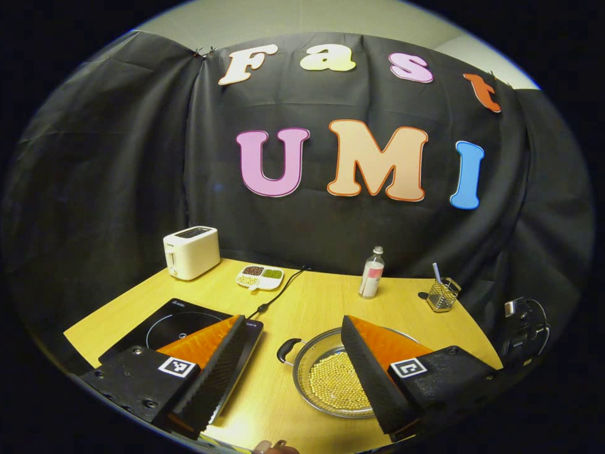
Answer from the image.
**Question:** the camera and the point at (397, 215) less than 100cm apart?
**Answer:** Yes.

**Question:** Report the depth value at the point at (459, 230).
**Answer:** 60.6cm.

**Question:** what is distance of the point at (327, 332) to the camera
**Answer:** 33.6cm.

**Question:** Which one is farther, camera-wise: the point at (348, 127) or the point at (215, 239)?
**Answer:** The point at (215, 239).

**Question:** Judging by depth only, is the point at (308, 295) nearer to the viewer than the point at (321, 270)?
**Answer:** Yes.

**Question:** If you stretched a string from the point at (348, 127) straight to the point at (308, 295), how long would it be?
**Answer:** 64.0cm.

